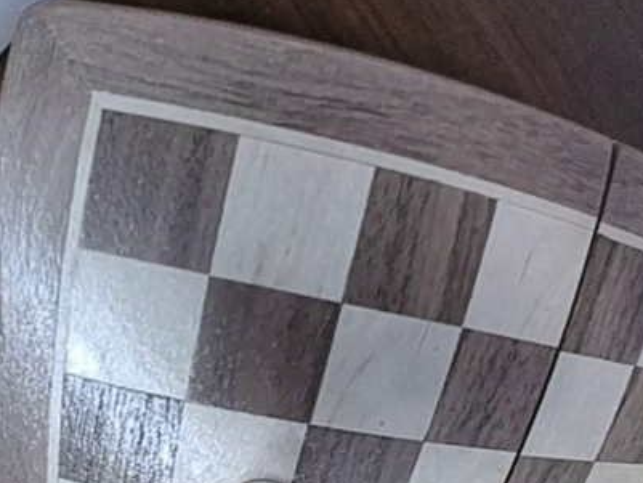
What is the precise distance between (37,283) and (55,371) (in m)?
0.021

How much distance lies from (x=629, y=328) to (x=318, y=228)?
89 millimetres

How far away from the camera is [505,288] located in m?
0.124

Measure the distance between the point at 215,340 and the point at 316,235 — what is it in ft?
0.106

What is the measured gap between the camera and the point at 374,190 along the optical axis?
0.116 metres

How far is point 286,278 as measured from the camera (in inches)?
4.61

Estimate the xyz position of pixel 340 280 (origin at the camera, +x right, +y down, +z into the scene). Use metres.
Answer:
(0.004, 0.008, 0.118)

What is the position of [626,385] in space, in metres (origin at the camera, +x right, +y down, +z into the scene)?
(0.087, 0.039, 0.134)

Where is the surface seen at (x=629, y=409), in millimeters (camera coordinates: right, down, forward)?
(90, 46, 136)

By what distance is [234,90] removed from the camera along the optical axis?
0.359 feet

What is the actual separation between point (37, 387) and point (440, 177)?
0.345ft

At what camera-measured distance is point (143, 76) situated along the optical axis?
4.20 inches

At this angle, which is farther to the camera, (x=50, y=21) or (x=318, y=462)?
(x=318, y=462)

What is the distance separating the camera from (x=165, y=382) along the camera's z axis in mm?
118

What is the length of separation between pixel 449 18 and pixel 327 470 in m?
0.122

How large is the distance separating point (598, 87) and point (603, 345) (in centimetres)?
7.5

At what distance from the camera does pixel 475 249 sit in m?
0.121

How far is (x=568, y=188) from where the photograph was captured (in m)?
0.122

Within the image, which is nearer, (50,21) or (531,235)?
(50,21)

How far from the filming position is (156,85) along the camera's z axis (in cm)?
10.7
